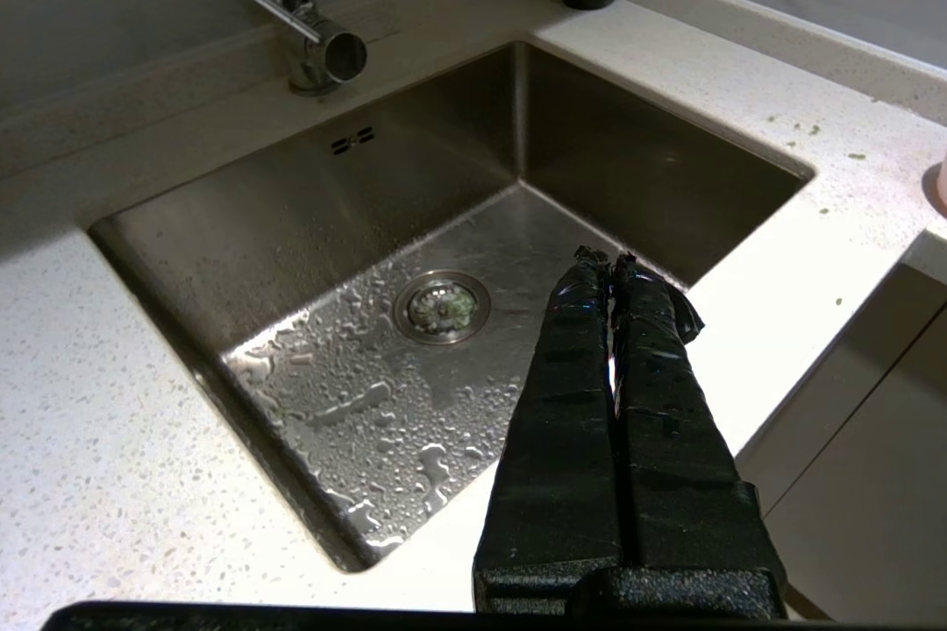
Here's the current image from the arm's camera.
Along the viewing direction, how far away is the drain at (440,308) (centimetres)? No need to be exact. approximately 68 centimetres
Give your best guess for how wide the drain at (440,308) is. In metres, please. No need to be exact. approximately 0.11 metres
